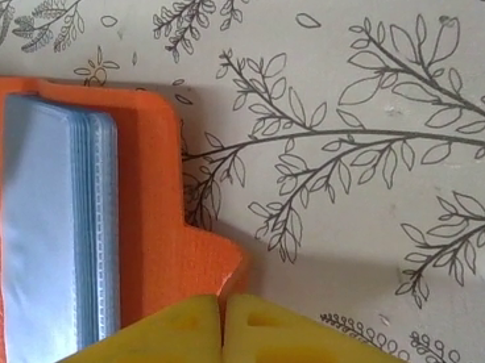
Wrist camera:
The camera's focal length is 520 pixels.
fingertips → the card holder seen at <59, 218> = 1.9 inches
